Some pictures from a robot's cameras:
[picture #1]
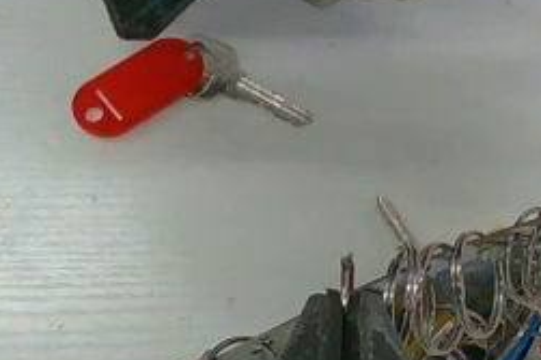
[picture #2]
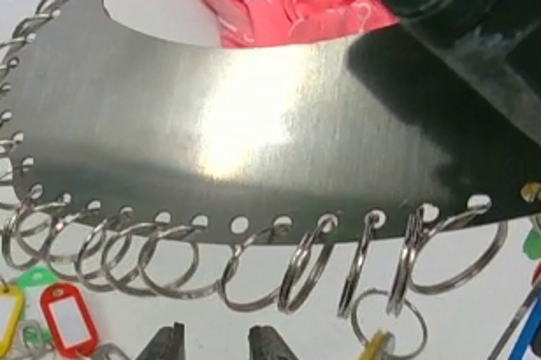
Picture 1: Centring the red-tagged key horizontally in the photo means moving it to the right.
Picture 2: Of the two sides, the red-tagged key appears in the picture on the left.
